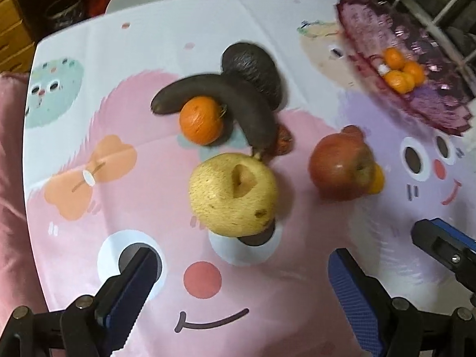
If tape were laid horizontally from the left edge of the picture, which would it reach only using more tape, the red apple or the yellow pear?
the red apple

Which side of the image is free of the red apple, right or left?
left

